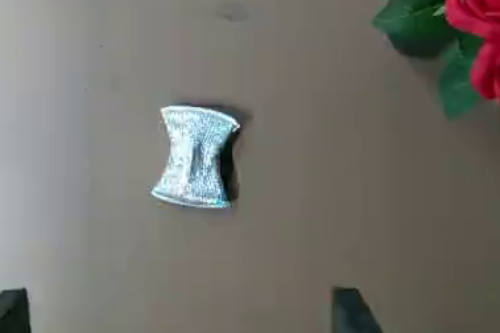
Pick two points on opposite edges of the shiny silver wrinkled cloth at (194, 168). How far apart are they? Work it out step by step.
True size ≈ 11.7 cm
Endpoints: (190, 205), (201, 108)
Apparent size = √((201 - 190)² + (205 - 108)²) = 98 px
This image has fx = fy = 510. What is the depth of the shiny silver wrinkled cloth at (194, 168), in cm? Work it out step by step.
Distance from the camera = focal length · true size / apparent size = 510 · 11.7 / 98 = 60.9 cm
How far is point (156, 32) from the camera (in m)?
0.608
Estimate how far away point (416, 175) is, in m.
0.617
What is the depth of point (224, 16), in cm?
60.5
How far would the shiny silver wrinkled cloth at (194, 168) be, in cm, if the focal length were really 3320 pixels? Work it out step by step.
Distance from the camera = focal length · true size / apparent size = 3320 · 11.7 / 98 = 396.4 cm
